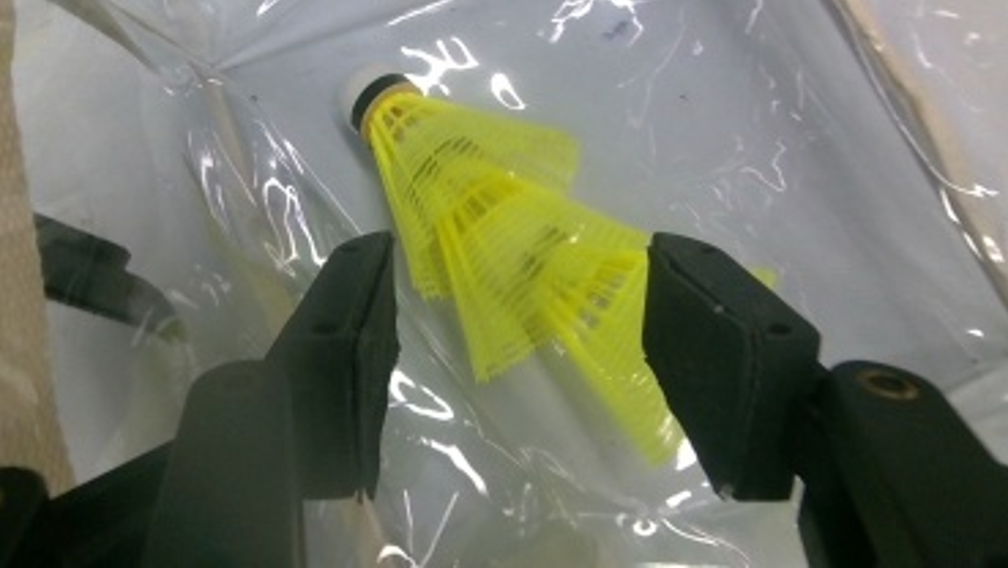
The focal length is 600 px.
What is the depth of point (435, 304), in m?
0.205
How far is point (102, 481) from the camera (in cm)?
6.2
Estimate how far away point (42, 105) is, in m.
0.224
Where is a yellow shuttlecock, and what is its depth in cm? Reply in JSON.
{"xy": [506, 241], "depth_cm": 18.2}
